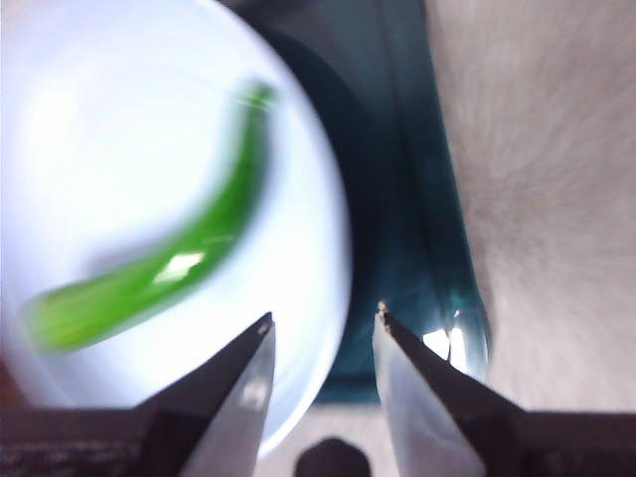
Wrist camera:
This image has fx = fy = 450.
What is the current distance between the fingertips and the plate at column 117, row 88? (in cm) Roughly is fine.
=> 14 centimetres
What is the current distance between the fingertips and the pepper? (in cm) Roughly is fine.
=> 13 centimetres
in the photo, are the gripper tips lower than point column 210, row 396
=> no
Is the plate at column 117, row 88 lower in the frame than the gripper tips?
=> no
